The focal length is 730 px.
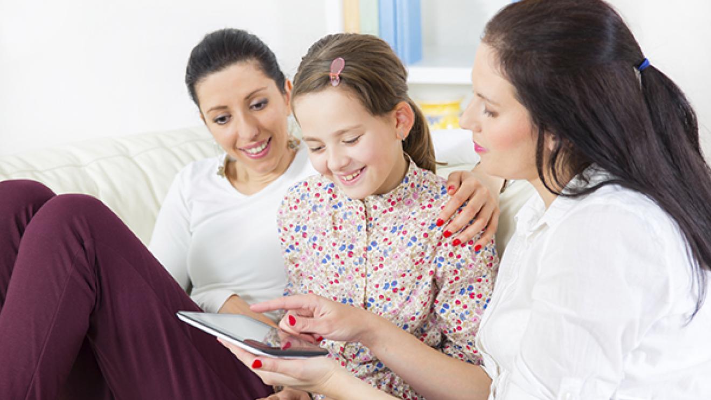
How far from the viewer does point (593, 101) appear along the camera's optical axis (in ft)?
2.86

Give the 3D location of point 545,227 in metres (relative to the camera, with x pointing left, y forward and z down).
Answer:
(-0.27, 1.02, 0.04)

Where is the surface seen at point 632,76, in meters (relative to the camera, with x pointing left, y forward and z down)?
(-0.34, 0.90, -0.15)

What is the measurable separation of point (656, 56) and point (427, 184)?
1041mm

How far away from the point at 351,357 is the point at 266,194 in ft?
1.64

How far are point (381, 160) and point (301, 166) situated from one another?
1.64ft

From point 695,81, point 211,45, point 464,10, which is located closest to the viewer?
point 211,45

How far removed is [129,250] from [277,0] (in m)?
1.69

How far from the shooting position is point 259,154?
1617 millimetres

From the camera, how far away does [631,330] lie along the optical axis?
830 millimetres

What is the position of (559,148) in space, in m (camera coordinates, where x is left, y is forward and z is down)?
(-0.26, 0.93, -0.07)

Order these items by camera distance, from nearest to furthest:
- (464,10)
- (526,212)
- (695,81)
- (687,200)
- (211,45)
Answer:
(687,200) → (526,212) → (211,45) → (695,81) → (464,10)

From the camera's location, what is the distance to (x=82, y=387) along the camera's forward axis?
1382 millimetres

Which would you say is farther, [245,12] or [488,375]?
[245,12]

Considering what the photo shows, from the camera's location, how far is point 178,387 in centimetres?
128

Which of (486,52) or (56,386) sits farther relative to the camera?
(56,386)

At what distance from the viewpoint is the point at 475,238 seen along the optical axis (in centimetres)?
128

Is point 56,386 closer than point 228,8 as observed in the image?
Yes

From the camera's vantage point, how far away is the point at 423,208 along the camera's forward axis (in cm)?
133

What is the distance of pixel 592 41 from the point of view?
88 cm

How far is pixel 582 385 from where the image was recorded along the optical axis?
850mm

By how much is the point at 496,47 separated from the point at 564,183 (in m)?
0.20

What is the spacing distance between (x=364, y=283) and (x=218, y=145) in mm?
913
